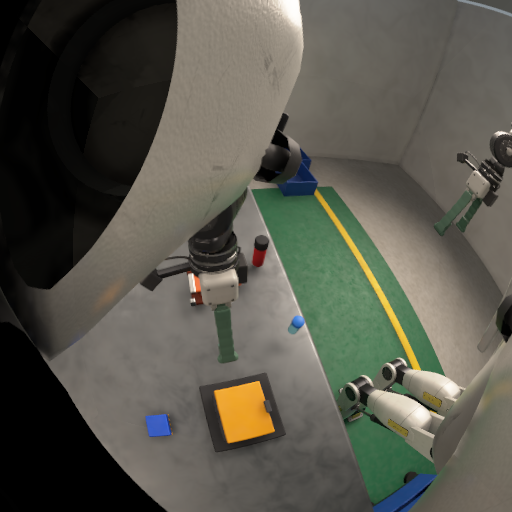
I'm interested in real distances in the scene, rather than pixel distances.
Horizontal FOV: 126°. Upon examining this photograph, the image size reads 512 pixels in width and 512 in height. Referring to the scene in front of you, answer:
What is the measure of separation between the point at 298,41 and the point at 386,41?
3.52 metres

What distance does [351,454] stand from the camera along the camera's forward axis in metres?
0.38

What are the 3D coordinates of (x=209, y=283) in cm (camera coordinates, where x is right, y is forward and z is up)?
(-5.6, 27.4, -3.3)

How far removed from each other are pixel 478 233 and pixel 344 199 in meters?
2.18

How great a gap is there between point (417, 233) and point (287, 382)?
2.60 meters

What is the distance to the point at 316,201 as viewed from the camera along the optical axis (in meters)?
2.31

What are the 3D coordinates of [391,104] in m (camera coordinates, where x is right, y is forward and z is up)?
(1.970, 2.488, 2.203)

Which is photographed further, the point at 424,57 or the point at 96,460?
the point at 424,57

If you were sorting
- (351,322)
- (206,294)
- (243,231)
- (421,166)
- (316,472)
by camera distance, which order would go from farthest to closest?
(421,166)
(351,322)
(243,231)
(316,472)
(206,294)

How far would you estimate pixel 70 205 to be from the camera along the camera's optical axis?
5.2 centimetres

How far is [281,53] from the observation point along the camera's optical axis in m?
0.02

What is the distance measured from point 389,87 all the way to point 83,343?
3.88 metres

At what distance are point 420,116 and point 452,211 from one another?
3.93 m

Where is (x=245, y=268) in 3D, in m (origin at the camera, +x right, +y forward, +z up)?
(-0.014, 0.319, -0.017)

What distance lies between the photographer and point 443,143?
2.46 m

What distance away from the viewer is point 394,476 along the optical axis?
31.36 inches

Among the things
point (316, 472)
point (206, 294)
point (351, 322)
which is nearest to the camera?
point (206, 294)

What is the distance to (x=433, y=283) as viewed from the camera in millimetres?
1824

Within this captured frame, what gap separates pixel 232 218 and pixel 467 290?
2.90 m

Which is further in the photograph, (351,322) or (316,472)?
(351,322)

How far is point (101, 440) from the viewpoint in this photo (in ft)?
1.08

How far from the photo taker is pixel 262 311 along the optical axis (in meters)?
0.61

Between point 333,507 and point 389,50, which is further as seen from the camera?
point 389,50
